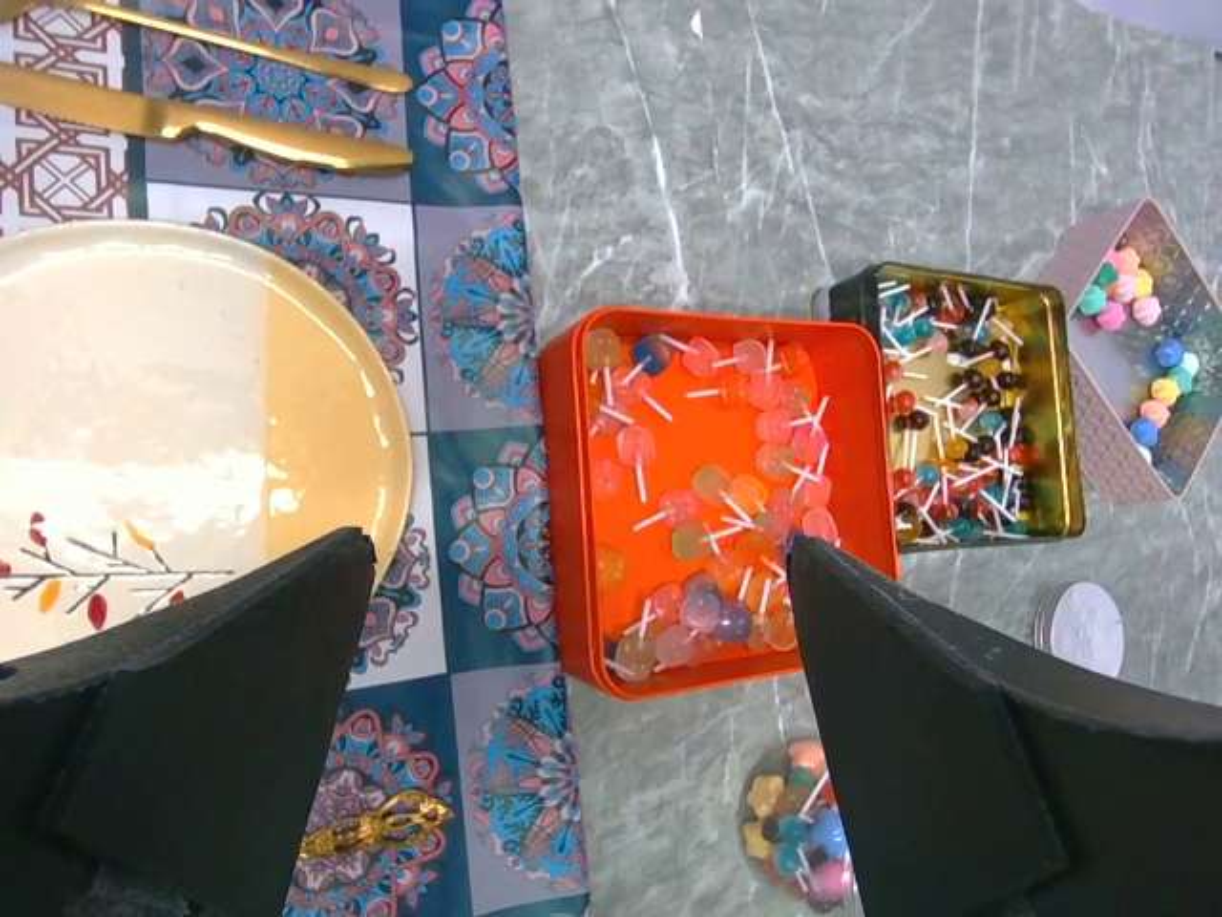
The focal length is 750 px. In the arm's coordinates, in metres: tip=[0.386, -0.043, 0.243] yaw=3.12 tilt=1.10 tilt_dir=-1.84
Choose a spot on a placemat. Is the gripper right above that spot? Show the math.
Placemat: at (455, 705)
Spot straight below the gripper: (397, 569)
Gap right in the image ≈ 0.031 m
Gap up in the image ≈ -0.064 m
Image right, in the arm's axes = (cos(yaw), sin(yaw)) = (cos(3.12), sin(3.12)) = (-1.000, 0.022)
Image up, in the arm's axes = (-sin(yaw), cos(yaw)) = (-0.022, -1.000)
Move = gap right · image right + gap up · image up = 0.031 · (-1.000, 0.022) + (-0.064) · (-0.022, -1.000) = (-0.030, 0.065) m
Goal = tip + move = (0.386, -0.043) + (-0.030, 0.065) = (0.356, 0.022) m
Distance to move = √((-0.030)² + 0.065²) = 0.072 m
Lined up (within 0.02 m)? 0.072 ≥ 0.02, so no
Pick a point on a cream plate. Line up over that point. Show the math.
Cream plate: at (201, 415)
Spot straight below the gripper: (397, 569)
Gap right in the image ≈ -0.087 m
Gap up in the image ≈ 0.064 m
Image right, in the arm's axes = (cos(yaw), sin(yaw)) = (cos(3.12), sin(3.12)) = (-1.000, 0.022)
Image up, in the arm's axes = (-sin(yaw), cos(yaw)) = (-0.022, -1.000)
Move = gap right · image right + gap up · image up = -0.087 · (-1.000, 0.022) + 0.064 · (-0.022, -1.000) = (0.086, -0.066) m
Goal = tip + move = (0.386, -0.043) + (0.086, -0.066) = (0.472, -0.109) m
Distance to move = √(0.086² + (-0.066)²) = 0.108 m
Lined up before moving (within 0.02 m)? 0.108 ≥ 0.02, so no
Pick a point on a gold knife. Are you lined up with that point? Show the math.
Gold knife: at (163, 119)
Spot straight below the gripper: (397, 569)
Gap right in the image ≈ -0.113 m
Gap up in the image ≈ 0.194 m
Image right, in the arm's axes = (cos(yaw), sin(yaw)) = (cos(3.12), sin(3.12)) = (-1.000, 0.022)
Image up, in the arm's axes = (-sin(yaw), cos(yaw)) = (-0.022, -1.000)
Move = gap right · image right + gap up · image up = -0.113 · (-1.000, 0.022) + 0.194 · (-0.022, -1.000) = (0.109, -0.196) m
Goal = tip + move = (0.386, -0.043) + (0.109, -0.196) = (0.495, -0.239) m
Distance to move = √(0.109² + (-0.196)²) = 0.224 m
Lined up (within 0.02 m)? 0.224 ≥ 0.02, so no
